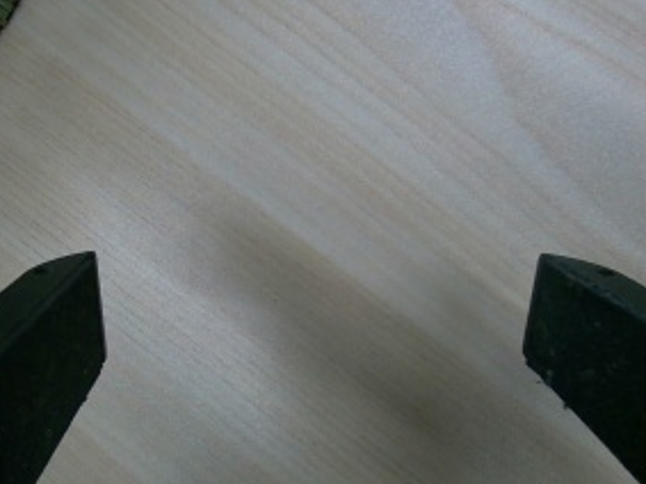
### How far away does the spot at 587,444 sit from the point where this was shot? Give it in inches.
5.1 in

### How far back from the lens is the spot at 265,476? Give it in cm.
13.4 cm

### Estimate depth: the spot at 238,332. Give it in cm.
13.1 cm

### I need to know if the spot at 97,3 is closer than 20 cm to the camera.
yes

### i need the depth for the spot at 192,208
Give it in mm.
129 mm

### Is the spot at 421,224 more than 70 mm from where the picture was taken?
yes

